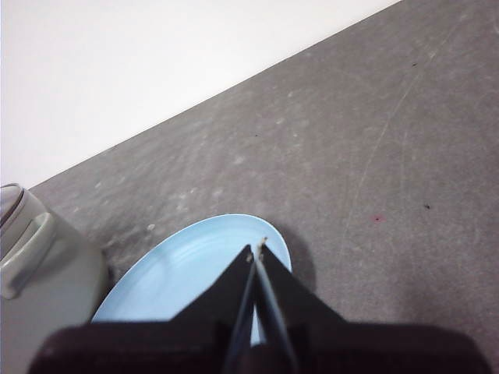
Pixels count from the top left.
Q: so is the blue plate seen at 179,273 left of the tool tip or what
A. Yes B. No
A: A
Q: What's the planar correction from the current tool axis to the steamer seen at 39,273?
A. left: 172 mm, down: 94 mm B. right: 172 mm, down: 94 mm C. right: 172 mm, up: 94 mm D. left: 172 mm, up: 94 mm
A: A
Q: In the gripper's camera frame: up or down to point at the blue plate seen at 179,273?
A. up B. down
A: B
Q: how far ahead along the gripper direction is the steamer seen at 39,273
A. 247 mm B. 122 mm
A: B
